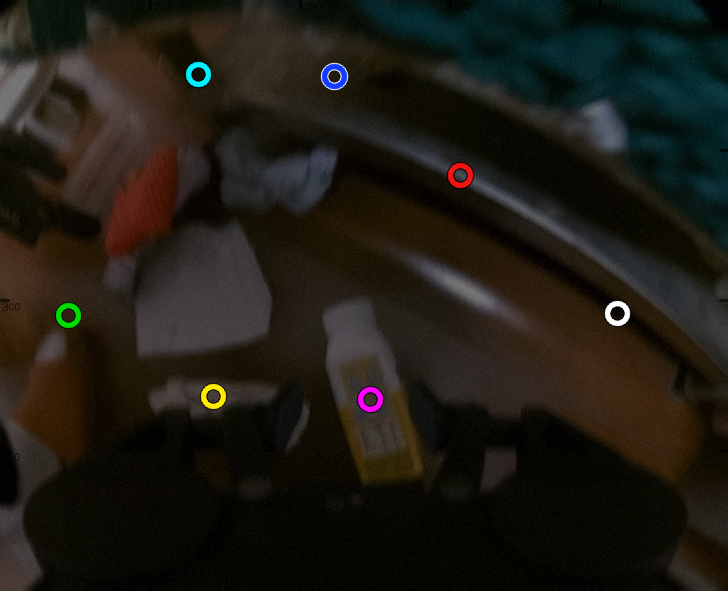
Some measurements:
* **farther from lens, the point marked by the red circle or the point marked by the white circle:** point marked by the white circle
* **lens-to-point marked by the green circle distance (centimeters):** 31.2
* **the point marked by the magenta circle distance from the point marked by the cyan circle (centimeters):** 28.5
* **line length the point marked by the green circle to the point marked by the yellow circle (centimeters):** 25.6
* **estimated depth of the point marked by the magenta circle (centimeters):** 20.2
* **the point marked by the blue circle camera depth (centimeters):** 19.1
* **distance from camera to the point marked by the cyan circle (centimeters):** 20.6
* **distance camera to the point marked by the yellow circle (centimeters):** 26.5
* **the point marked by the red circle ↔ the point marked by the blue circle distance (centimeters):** 11.0
